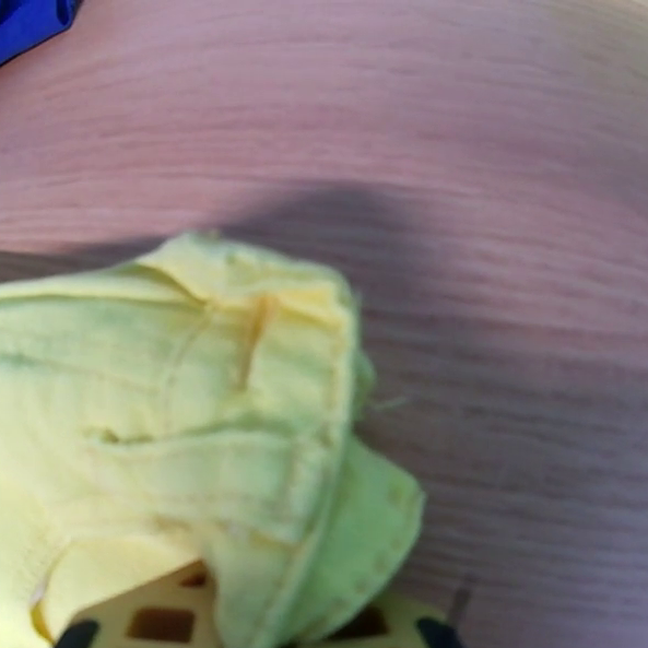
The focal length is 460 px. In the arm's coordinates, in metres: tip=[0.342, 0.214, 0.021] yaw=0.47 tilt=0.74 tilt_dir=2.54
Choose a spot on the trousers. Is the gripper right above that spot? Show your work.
Trousers: at (114, 416)
Where the gripper would land: (283, 558)
Gap right in the image ≈ -0.032 m
Gap up in the image ≈ 0.034 m
Image right, in the arm's axes = (cos(yaw), sin(yaw)) = (cos(0.47), sin(0.47)) = (0.892, 0.453)
Image up, in the arm's axes = (-sin(yaw), cos(yaw)) = (-0.453, 0.892)
Move = gap right * image right + gap up * image up = -0.032 * (0.892, 0.453) + 0.034 * (-0.453, 0.892) = (-0.044, 0.016) m
New position = tip + move = (0.342, 0.214) + (-0.044, 0.016) = (0.298, 0.230) m
Length of the move = sqrt((-0.044)^2 + 0.016^2) = 0.047 m
Lined up (within 0.02 m)? 0.047 >= 0.02, so no
